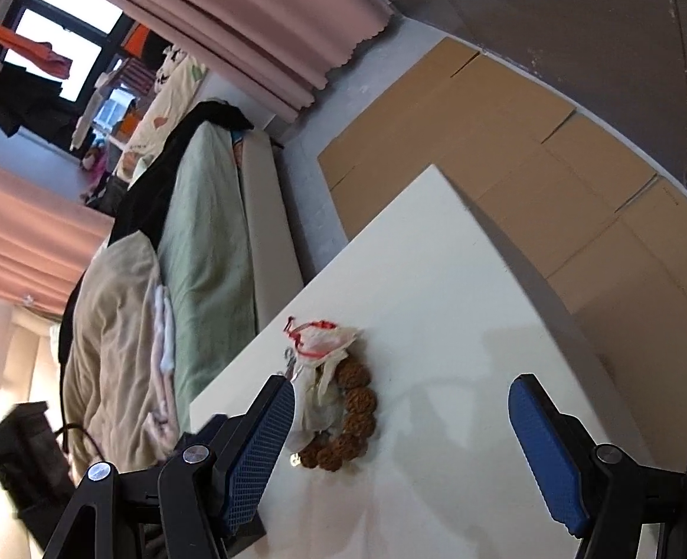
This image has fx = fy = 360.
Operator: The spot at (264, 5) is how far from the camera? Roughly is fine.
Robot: 112 centimetres, roughly.
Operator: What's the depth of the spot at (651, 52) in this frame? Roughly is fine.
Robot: I'd say 28 centimetres.
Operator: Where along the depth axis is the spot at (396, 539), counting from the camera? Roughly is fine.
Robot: I'd say 19 centimetres.
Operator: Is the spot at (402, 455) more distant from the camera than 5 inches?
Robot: Yep.
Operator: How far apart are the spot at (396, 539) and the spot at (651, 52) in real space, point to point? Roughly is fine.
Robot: I get 60 centimetres.
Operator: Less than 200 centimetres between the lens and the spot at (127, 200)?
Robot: Yep.
